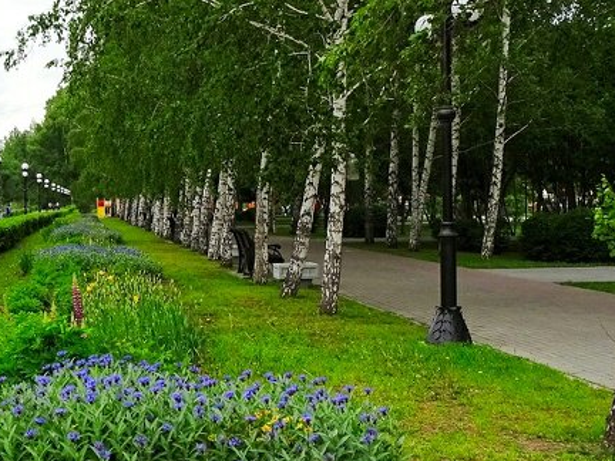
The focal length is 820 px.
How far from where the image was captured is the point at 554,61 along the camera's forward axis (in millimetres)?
25636

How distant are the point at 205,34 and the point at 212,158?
2670mm

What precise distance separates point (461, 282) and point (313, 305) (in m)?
6.51

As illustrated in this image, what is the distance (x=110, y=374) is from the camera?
190 inches

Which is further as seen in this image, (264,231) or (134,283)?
(264,231)

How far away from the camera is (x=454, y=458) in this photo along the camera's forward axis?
5.54 m

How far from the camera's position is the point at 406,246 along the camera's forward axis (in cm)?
3336

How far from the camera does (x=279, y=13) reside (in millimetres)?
13260

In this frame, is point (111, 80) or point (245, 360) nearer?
point (245, 360)

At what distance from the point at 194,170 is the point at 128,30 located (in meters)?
5.43

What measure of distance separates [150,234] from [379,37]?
36.8 metres

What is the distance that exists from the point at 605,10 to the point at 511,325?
7598mm

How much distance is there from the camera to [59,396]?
4432 mm

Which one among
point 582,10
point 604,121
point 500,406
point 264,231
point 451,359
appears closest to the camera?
point 500,406

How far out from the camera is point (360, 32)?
6624 millimetres

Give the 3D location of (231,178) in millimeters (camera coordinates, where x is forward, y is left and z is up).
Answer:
(18678, 1781, 1190)

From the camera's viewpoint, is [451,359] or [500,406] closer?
[500,406]

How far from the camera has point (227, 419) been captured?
4297mm

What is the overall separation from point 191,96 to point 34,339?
933 centimetres

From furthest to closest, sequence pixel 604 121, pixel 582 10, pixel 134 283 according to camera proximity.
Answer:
pixel 604 121 → pixel 582 10 → pixel 134 283

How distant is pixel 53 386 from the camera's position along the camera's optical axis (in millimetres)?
4634

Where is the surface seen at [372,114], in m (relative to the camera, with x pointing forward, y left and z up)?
(12.50, -0.88, 1.73)

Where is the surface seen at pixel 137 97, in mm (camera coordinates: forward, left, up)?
(18017, 3842, 3008)
